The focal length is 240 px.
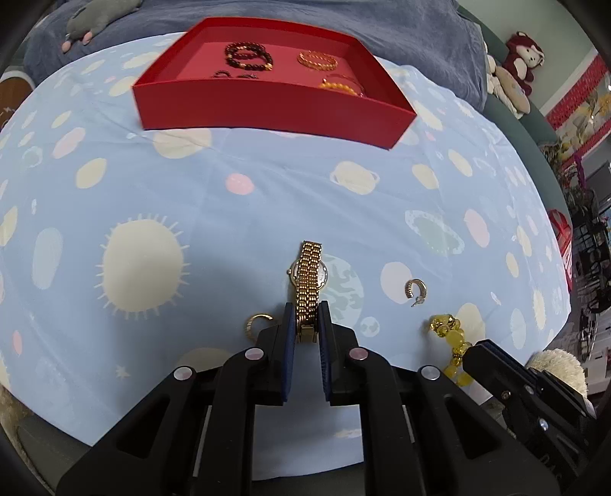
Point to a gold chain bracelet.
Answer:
(317,61)

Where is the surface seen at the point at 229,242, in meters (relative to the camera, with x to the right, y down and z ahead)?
(-0.046, -0.003, 0.137)

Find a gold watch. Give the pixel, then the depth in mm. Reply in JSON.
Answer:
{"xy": [308, 280], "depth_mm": 135}

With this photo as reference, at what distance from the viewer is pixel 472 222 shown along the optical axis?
0.21 m

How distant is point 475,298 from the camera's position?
0.562 ft

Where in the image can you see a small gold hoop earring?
[414, 289]

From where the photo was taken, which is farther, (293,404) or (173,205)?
(173,205)

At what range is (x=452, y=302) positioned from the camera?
162 mm

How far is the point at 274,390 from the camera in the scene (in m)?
0.07

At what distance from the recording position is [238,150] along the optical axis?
165mm

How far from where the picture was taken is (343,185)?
176mm

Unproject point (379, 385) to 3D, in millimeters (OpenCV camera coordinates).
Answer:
(23, 43, 61)

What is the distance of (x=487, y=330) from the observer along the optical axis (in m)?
0.16

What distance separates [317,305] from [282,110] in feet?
0.48

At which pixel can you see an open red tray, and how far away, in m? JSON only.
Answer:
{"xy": [267, 111], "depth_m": 0.162}

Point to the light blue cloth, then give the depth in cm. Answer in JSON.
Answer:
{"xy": [237, 213], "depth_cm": 14.5}

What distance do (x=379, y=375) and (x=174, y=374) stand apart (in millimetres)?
69

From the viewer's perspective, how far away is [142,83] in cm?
12.1

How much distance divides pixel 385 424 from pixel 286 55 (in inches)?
15.24

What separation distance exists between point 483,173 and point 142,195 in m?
0.41

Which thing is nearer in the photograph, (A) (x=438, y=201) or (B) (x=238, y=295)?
(B) (x=238, y=295)

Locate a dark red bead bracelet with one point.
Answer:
(248, 55)

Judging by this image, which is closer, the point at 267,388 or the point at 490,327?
the point at 267,388
